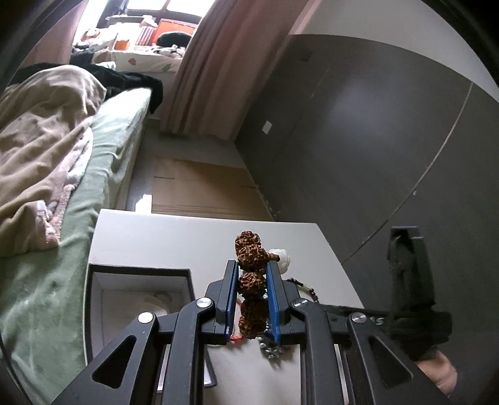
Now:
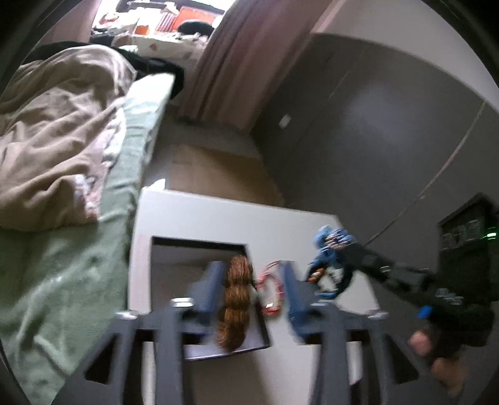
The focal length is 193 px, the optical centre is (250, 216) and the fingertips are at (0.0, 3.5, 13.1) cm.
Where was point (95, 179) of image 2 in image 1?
[57, 203]
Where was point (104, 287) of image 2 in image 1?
[63, 311]
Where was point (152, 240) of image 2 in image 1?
[91, 267]
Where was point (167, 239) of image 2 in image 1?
[107, 267]
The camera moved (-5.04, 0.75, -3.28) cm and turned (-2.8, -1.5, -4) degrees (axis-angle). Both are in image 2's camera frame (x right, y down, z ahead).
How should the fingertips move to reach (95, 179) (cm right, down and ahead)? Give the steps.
In image 1: (57, 203)
Lens distortion: too large to triangulate
Depth ≈ 21.5 cm
Right of the camera ≈ -23.3 cm
Down from the camera ≈ -5.6 cm
Offset = (right, down, depth) - fingertips = (-23.3, -5.6, 21.5) - (0.0, 3.5, 13.1) = (-23.3, -9.1, 8.4) cm
Would the fingertips close on that exact spot? no
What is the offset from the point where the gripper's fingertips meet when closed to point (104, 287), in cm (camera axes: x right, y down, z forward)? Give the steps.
In image 1: (63, 311)
Lens distortion: too large to triangulate
Depth ≈ 15.7 cm
Right of the camera ≈ -16.2 cm
Down from the camera ≈ 7.9 cm
Offset = (right, down, depth) - fingertips = (-16.2, 7.9, 15.7) - (0.0, 3.5, 13.1) = (-16.2, 4.4, 2.6) cm
Would the fingertips close on that exact spot? no
